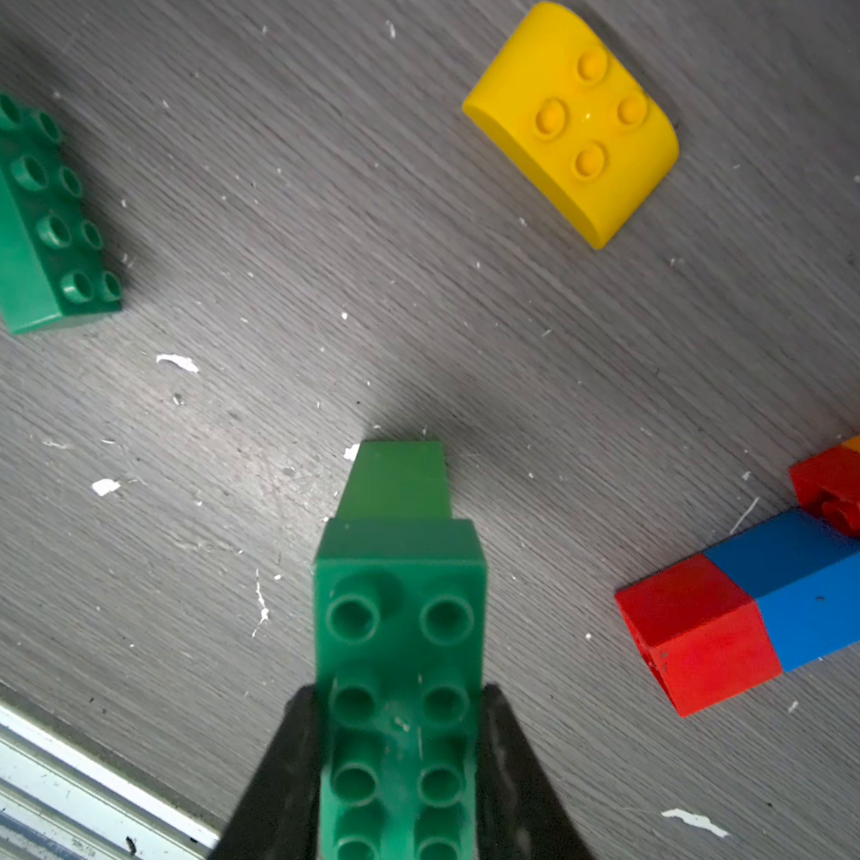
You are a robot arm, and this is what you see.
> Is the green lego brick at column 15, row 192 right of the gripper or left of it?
Left.
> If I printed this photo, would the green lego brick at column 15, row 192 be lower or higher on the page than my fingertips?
Higher.
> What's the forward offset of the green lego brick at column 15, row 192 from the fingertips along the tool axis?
About 9.1 centimeters.
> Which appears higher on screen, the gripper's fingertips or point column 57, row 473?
Point column 57, row 473.
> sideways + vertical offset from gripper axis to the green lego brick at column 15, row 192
Left: 11.5 centimeters, then up: 8.4 centimeters.
